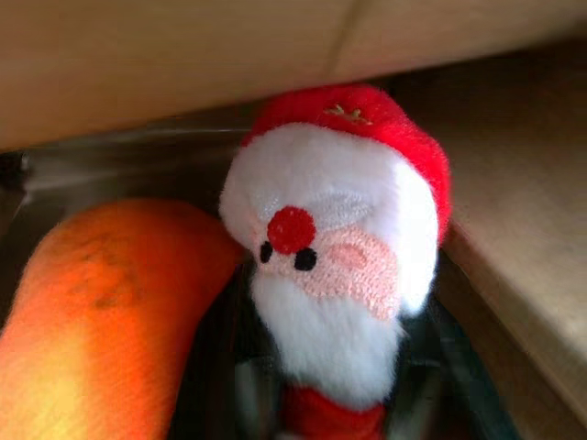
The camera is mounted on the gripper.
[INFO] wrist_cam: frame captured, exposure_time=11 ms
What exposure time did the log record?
11 ms
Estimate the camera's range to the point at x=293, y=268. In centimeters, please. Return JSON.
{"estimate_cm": 6.8}
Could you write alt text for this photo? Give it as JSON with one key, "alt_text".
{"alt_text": "A soft Santa figure with a red hat, red nose and white beard, next to a fuzzy orange object."}
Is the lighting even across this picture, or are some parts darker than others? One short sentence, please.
The lighting is uneven, with some bright areas and deep shadows elsewhere.
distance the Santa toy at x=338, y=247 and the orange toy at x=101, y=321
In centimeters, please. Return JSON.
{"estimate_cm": 5.3}
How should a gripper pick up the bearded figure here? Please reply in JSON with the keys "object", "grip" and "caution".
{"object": "Santa plush", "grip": "gentle squeeze around the head or body", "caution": "avoid pulling on the red nose or the fluffy beard"}
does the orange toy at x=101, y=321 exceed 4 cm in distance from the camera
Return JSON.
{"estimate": true}
